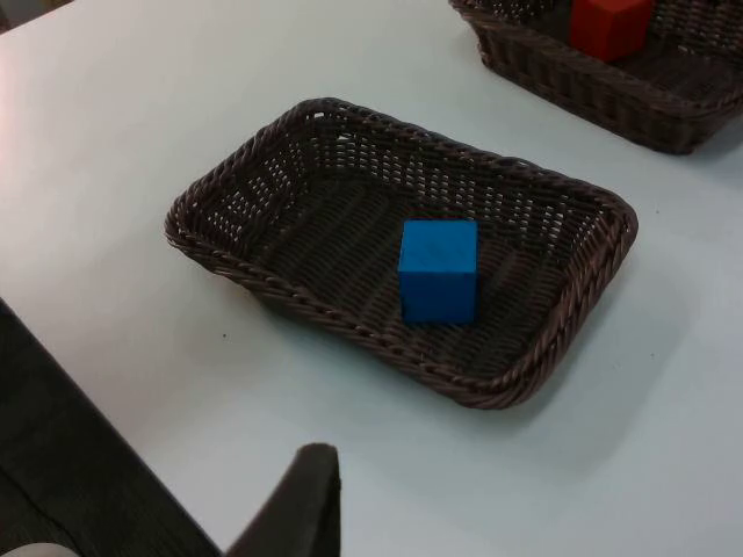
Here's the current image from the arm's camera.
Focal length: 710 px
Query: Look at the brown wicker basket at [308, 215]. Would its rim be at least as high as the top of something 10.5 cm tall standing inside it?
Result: No.
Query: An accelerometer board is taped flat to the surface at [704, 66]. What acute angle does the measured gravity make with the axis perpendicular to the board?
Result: 1 deg.
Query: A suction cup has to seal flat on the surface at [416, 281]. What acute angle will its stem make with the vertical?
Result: 89 deg.
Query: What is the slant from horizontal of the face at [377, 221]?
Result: 2 deg.
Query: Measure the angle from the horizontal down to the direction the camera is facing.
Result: 47 deg.
